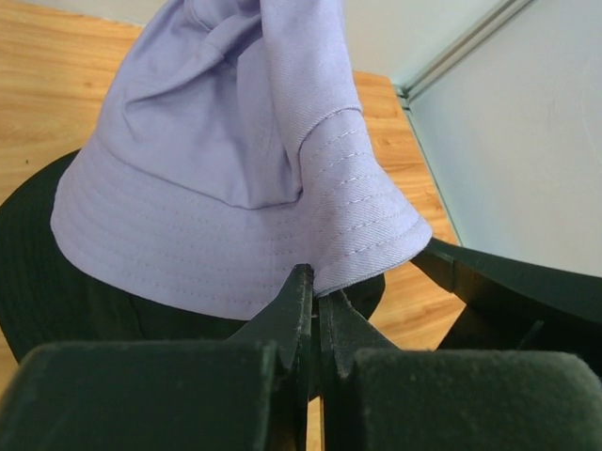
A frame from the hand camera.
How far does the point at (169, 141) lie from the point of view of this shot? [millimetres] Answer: Approx. 196 mm.
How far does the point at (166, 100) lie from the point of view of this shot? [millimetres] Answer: Approx. 200 mm.
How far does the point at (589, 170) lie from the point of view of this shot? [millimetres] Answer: Approx. 615 mm.
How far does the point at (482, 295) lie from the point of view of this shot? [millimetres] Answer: Approx. 195 mm.
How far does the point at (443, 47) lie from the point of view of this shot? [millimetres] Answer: Approx. 757 mm.
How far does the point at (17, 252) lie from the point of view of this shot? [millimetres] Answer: Approx. 232 mm.
